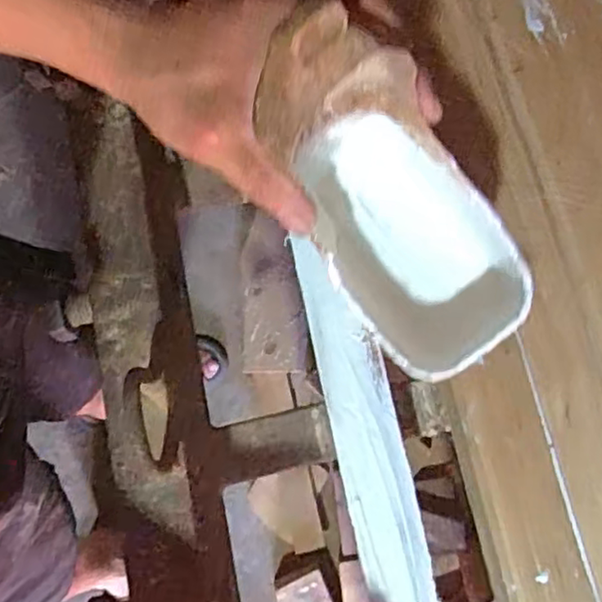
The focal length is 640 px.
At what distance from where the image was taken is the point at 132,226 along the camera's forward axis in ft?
1.71

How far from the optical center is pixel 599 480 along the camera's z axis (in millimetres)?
511

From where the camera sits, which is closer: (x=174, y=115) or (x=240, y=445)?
(x=174, y=115)

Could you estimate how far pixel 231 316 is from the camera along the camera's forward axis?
130.1cm

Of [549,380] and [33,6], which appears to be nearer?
[33,6]

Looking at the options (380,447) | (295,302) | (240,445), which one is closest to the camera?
(380,447)

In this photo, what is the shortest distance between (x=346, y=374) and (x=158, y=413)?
0.14 metres

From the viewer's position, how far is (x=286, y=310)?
1260mm

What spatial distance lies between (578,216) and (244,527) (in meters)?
0.92

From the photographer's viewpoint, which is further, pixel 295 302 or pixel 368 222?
pixel 295 302

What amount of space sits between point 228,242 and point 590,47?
0.85 metres

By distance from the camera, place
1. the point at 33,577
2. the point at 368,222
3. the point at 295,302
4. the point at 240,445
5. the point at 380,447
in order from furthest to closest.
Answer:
the point at 295,302 > the point at 33,577 > the point at 240,445 > the point at 380,447 > the point at 368,222

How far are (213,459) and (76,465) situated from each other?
79.4cm

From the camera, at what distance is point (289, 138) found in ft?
0.83

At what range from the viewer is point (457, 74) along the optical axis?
583 mm

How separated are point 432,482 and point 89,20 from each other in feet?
3.31

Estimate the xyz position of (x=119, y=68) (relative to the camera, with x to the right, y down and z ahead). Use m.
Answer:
(-0.084, -0.108, 0.292)

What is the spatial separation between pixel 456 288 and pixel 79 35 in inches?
10.50

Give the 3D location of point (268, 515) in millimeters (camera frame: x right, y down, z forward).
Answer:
(-57, 391, 1224)

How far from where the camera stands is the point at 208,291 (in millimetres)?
1319

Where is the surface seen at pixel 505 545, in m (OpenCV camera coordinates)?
(0.160, 0.190, 0.507)

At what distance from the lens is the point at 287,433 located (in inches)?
22.97

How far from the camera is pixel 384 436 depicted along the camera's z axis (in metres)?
0.50
